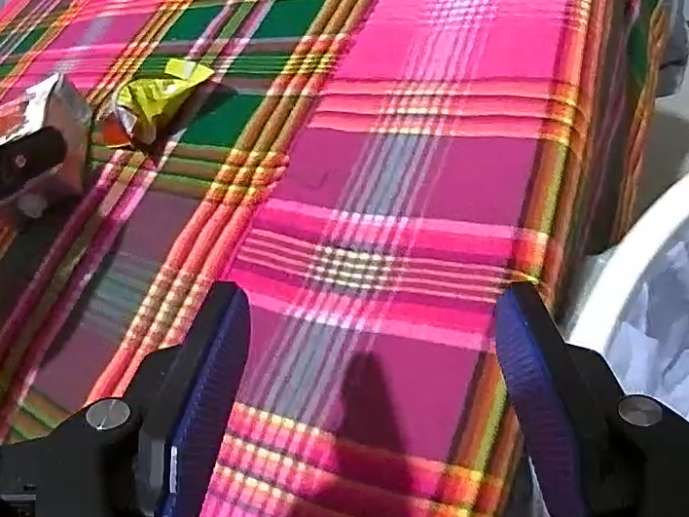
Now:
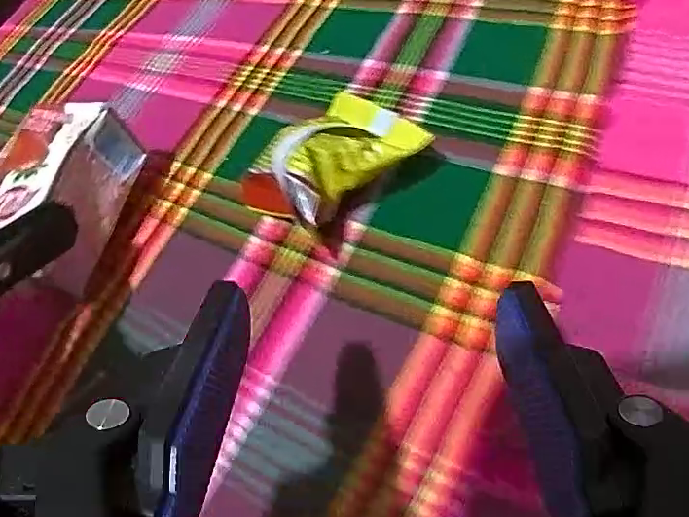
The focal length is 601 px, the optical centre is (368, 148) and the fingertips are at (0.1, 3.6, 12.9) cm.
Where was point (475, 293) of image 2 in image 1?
[238, 171]
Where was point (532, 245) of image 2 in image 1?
[279, 135]
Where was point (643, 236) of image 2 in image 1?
[359, 116]
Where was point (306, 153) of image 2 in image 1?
[128, 91]
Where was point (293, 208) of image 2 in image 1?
[128, 136]
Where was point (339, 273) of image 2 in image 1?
[156, 174]
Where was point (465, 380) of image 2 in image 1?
[222, 224]
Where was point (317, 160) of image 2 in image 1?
[135, 94]
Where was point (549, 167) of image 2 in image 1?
[302, 85]
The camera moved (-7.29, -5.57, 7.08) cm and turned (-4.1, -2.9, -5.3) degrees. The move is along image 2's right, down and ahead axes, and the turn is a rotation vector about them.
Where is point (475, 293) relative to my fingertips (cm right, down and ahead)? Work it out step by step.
Match in image 1: (238, 171)
Lens distortion: small
Corrected for the turn = (238, 171) rotated by (4.1, 2.9, 5.3) degrees = (270, 117)
Shift in x = 270 - 475 = -205 px
Pixels from centre = 270 - 368 = -98 px
Depth = (focal length * move right - pixels from centre * move ahead) / shift = (601 * (-7.29) - (-98) * 7.08) / (-205) = (-4381.29 - (-693.84)) / (-205) = -3687.45 / (-205) = 18.0 cm
Right of the camera ≈ 3.3 cm
Down from the camera ≈ 4.5 cm
Offset = (right, down, depth) - fingertips = (3.3, 4.5, 18.0) - (0.1, 3.6, 12.9) = (3.2, 0.9, 5.1) cm
Would closing now pinch that exact spot? no
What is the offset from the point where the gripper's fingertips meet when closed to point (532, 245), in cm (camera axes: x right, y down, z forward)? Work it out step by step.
Match in image 1: (279, 135)
Lens distortion: small
Corrected for the turn = (279, 135) rotated by (4.1, 2.9, 5.3) degrees = (313, 85)
Shift in x = 313 - 532 = -219 px
Pixels from centre = 313 - 368 = -55 px
Depth = (focal length * move right - pixels from centre * move ahead) / shift = (601 * (-7.29) - (-55) * 7.08) / (-219) = (-4381.29 - (-389.4)) / (-219) = -3991.89 / (-219) = 18.2 cm
Right of the camera ≈ 5.2 cm
Down from the camera ≈ 3.1 cm
Offset = (right, down, depth) - fingertips = (5.2, 3.1, 18.2) - (0.1, 3.6, 12.9) = (5.1, -0.5, 5.3) cm
Would closing now pinch that exact spot? no
